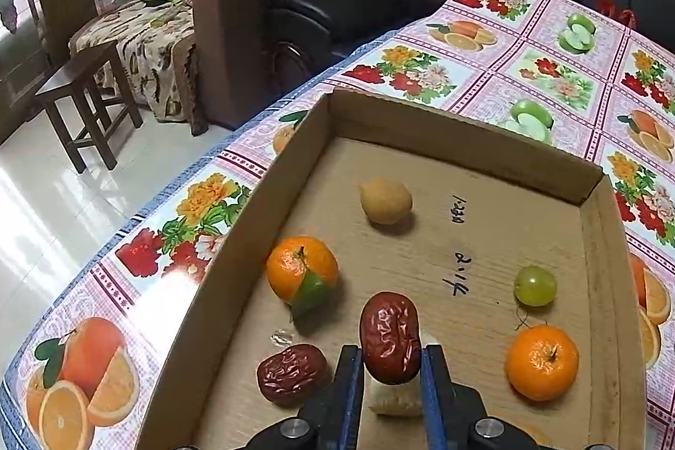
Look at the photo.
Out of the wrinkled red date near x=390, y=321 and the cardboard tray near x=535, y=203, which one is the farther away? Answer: the cardboard tray
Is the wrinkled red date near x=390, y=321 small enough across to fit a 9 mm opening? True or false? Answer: false
